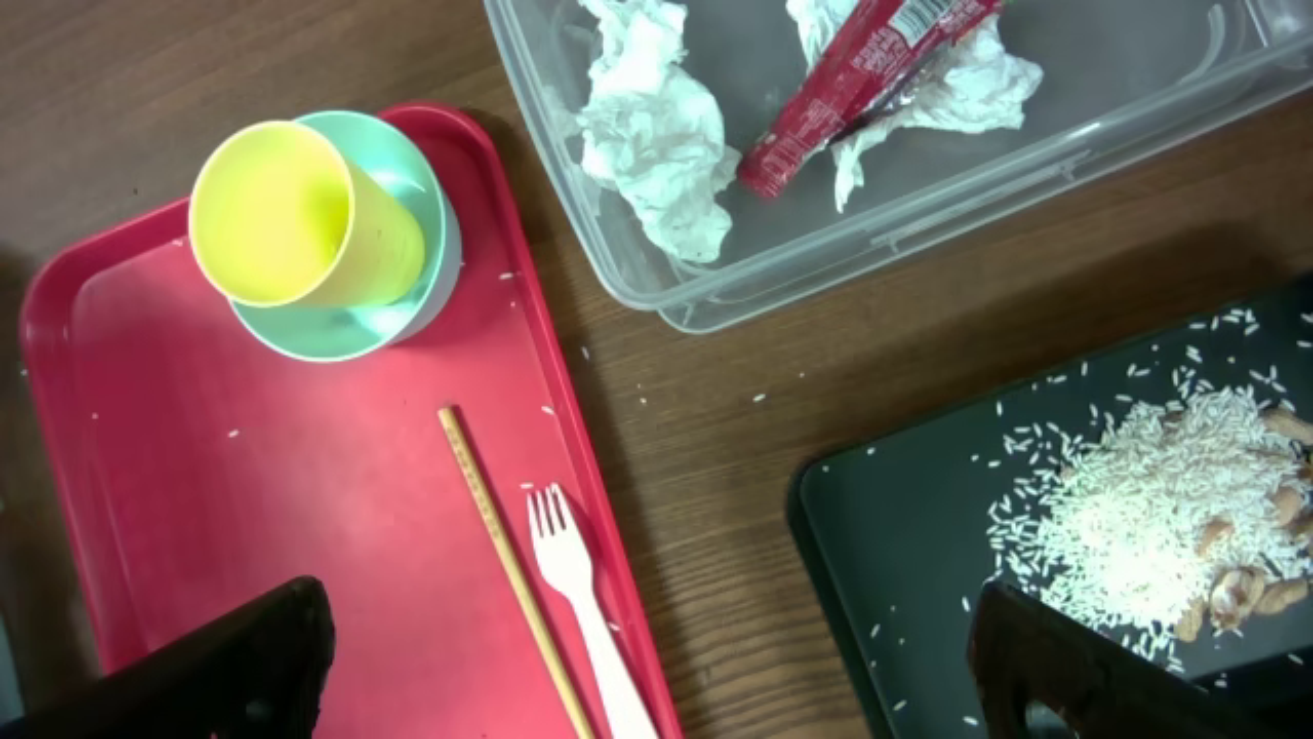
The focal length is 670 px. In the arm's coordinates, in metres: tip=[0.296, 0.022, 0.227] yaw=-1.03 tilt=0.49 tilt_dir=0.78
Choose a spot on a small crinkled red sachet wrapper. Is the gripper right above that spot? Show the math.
Small crinkled red sachet wrapper: pixel (862, 83)
Spot straight below the gripper: (713, 462)
Error right in the picture ~ 0.066 m
Error up in the picture ~ 0.170 m
Picture right, in the arm's axes = (cos(yaw), sin(yaw)) = (cos(-1.03), sin(-1.03)) = (0.515, -0.857)
Picture up, in the arm's axes = (-sin(yaw), cos(yaw)) = (0.857, 0.515)
Move = error right * picture right + error up * picture up = 0.066 * (0.515, -0.857) + 0.170 * (0.857, 0.515) = (0.180, 0.031) m
New position = tip + move = (0.296, 0.022) + (0.180, 0.031) = (0.476, 0.053) m
Length of the move = sqrt(0.180**2 + 0.031**2) = 0.183 m
Lined up (within 0.02 m)? 0.183 >= 0.02, so no
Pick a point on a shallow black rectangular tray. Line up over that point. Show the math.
Shallow black rectangular tray: pixel (901, 512)
Spot straight below the gripper: (713, 462)
Error right in the picture ~ 0.088 m
Error up in the picture ~ -0.020 m
Picture right, in the arm's axes = (cos(yaw), sin(yaw)) = (cos(-1.03), sin(-1.03)) = (0.515, -0.857)
Picture up, in the arm's axes = (-sin(yaw), cos(yaw)) = (0.857, 0.515)
Move = error right * picture right + error up * picture up = 0.088 * (0.515, -0.857) + (-0.020) * (0.857, 0.515) = (0.028, -0.086) m
New position = tip + move = (0.296, 0.022) + (0.028, -0.086) = (0.324, -0.064) m
Length of the move = sqrt(0.028**2 + (-0.086)**2) = 0.090 m
Lined up already (within 0.02 m)? 0.090 >= 0.02, so no
